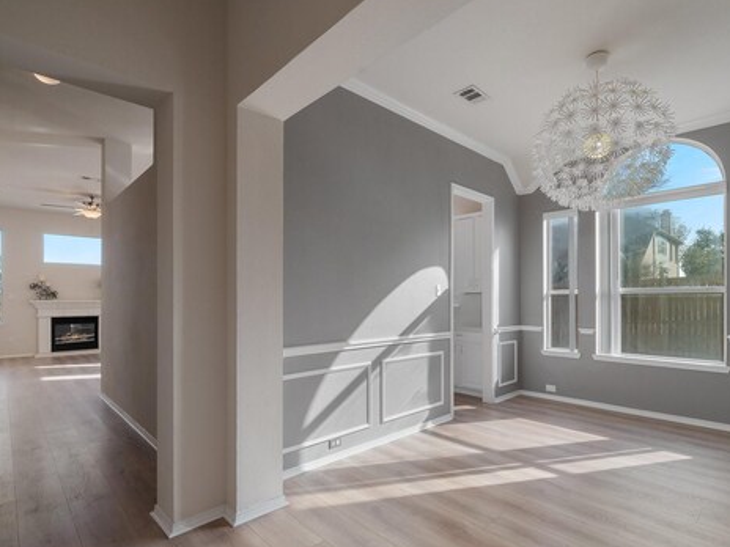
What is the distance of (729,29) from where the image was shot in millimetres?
2444

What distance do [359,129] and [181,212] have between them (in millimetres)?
1748

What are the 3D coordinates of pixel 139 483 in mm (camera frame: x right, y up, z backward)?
(-1510, -1426, -2782)

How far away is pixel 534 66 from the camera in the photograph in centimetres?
300

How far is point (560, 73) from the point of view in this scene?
10.00ft

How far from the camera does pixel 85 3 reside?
6.61 ft

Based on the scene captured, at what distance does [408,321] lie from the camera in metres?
3.71

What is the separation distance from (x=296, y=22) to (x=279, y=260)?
119 cm

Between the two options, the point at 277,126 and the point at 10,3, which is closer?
the point at 10,3

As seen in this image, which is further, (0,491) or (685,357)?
(685,357)

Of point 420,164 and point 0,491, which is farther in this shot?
point 420,164

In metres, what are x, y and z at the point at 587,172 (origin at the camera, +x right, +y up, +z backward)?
(1.46, 0.66, -2.53)

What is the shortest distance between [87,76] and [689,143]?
500cm

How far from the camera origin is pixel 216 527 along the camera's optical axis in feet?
7.19

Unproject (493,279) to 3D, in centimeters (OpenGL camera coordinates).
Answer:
(155, -7, -467)

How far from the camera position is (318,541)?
203cm

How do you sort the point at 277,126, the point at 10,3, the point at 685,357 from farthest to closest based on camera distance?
1. the point at 685,357
2. the point at 277,126
3. the point at 10,3

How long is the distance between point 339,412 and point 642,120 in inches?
113

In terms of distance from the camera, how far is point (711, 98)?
333 centimetres

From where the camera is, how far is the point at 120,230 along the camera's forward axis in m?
4.40

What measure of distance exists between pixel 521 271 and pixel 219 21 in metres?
4.18

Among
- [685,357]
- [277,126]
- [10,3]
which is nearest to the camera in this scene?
[10,3]

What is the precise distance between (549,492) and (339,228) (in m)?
2.39
